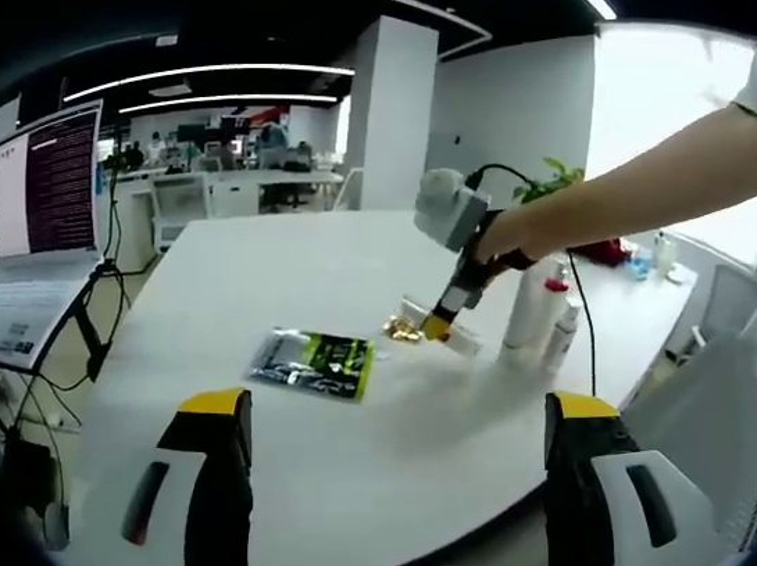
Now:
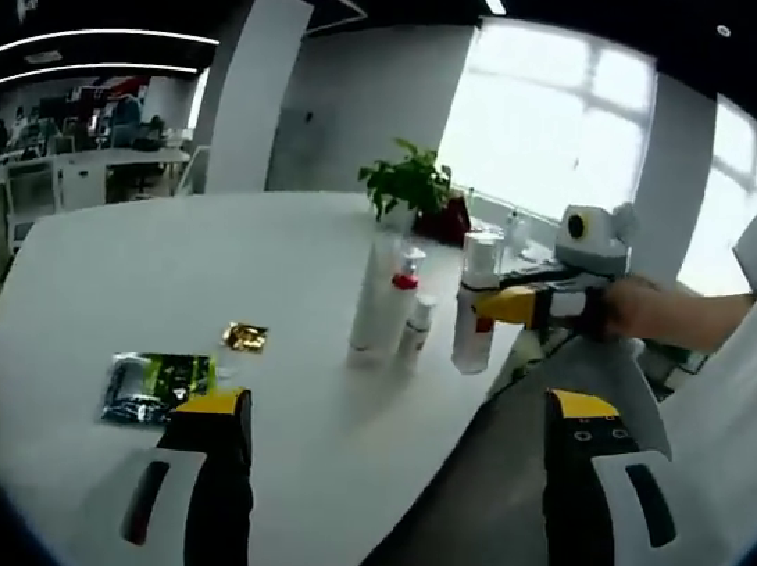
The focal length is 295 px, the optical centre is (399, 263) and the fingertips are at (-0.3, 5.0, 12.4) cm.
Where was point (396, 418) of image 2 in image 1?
[533, 412]
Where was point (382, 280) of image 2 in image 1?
[536, 283]
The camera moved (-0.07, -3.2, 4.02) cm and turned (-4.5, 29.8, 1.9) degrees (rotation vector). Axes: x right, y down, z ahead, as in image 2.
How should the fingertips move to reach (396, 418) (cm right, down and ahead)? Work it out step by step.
In image 1: (533, 412)
Lens distortion: too large to triangulate
Depth ≈ 32.8 cm
Right of the camera ≈ -0.3 cm
Down from the camera ≈ 19.2 cm
From the fingertips = (right, down, depth) - fingertips = (-0.3, 19.2, 32.8) - (-0.3, 5.0, 12.4) = (0.0, 14.2, 20.4) cm
Between the fingers? no
